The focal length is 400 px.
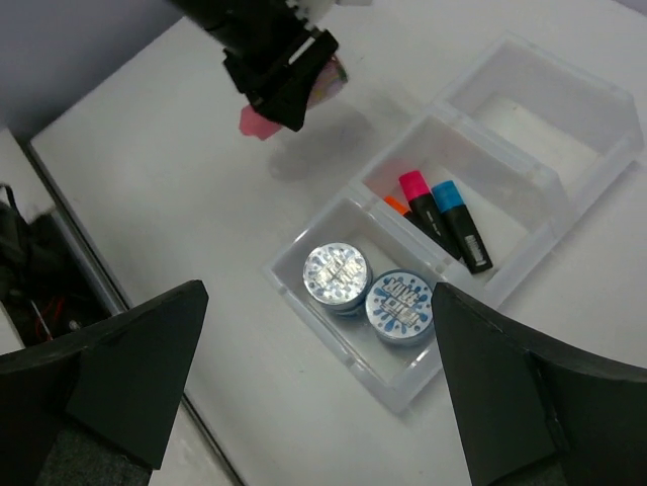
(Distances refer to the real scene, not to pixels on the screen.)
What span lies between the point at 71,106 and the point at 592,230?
77.6 cm

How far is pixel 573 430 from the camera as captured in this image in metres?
0.061

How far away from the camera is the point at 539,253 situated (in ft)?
1.229

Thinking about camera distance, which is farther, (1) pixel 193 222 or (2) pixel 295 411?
(1) pixel 193 222

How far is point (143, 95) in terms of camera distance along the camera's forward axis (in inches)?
23.47

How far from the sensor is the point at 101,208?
21.20 inches

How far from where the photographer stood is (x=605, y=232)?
1.315 ft

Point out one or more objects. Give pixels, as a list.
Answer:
- pink tube (258, 119)
- clear tray (303, 243)

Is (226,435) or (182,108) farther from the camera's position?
(182,108)

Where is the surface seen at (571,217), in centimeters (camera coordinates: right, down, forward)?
(23.0, -2.2, 37.8)

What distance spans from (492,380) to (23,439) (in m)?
0.093

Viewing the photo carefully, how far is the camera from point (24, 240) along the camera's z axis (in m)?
0.445

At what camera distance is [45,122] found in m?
0.648

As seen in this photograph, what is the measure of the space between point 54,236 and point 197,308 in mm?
503

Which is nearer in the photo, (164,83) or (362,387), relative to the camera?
(362,387)

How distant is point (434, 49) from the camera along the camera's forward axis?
0.521m

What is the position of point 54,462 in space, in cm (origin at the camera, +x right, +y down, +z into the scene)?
(-5.2, 4.1, 7.3)

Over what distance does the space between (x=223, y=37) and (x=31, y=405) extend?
32.2 cm
